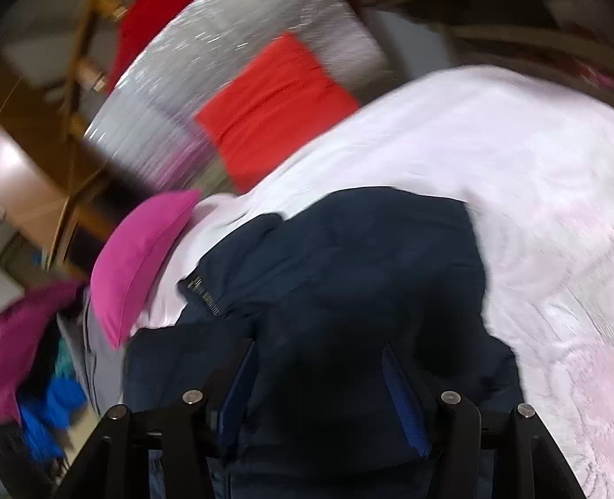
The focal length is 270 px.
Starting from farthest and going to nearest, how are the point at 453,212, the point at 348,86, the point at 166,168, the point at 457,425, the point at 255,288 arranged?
the point at 166,168 → the point at 348,86 → the point at 255,288 → the point at 453,212 → the point at 457,425

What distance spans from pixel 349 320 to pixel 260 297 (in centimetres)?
12.0

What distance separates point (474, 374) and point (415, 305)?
53 mm

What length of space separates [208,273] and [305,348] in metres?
0.18

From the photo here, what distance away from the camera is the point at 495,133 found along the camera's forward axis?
23.4 centimetres

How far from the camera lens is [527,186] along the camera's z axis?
0.575ft

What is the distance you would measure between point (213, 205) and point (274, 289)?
17.39 inches

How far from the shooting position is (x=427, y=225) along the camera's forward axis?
0.17 metres

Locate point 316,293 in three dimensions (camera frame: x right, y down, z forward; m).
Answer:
(0.008, 0.036, 0.215)

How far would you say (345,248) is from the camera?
226mm

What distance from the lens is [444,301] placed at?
13.2 cm

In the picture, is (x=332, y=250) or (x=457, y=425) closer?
(x=457, y=425)

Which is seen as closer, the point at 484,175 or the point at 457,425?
the point at 457,425

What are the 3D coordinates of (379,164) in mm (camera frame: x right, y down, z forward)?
(95, -115, 341)

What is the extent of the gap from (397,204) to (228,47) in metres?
0.80

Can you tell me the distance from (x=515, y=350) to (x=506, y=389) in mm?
39

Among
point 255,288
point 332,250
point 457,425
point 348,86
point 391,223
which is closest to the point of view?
point 457,425

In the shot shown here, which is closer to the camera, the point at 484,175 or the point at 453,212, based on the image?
the point at 453,212

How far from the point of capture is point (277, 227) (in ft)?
0.96

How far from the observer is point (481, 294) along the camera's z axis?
4.93 inches

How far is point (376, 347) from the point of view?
0.491 feet

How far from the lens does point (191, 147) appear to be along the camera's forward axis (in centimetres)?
85.2

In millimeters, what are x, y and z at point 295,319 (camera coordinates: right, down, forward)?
(-9, 56, 210)
